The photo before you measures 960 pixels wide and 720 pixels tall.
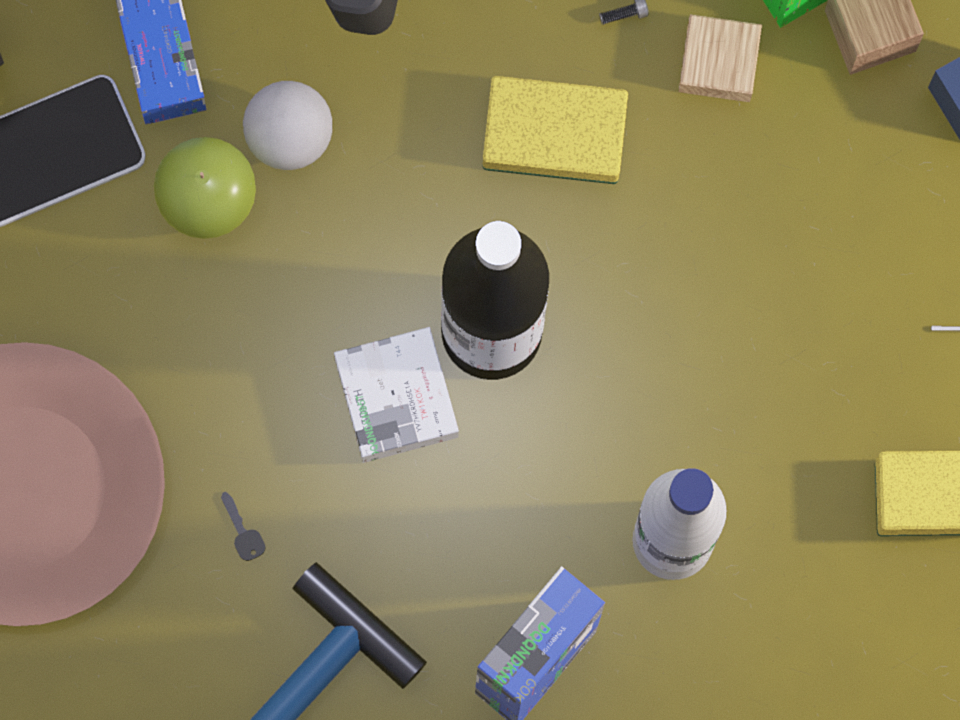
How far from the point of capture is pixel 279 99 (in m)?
3.174

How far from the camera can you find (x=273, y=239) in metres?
3.219

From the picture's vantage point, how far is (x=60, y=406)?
318.6 cm

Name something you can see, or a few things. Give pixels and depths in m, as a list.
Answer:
- ball [287,125]: 3.168 m
- bolt [625,12]: 3.244 m

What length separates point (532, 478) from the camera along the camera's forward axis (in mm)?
3187

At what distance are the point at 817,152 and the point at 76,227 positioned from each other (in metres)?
0.561

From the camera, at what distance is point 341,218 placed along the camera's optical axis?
322.3 cm

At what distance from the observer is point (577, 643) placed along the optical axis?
3065mm

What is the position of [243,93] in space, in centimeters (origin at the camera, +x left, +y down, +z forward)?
(17.9, -20.1, 324.0)

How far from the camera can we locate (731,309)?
3213 mm

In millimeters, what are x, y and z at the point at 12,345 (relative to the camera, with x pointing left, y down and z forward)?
(347, -11, 3178)

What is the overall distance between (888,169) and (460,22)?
1.123ft

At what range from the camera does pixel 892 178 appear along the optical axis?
10.610ft

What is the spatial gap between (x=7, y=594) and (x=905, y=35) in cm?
78.5

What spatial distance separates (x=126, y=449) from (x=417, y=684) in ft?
0.908
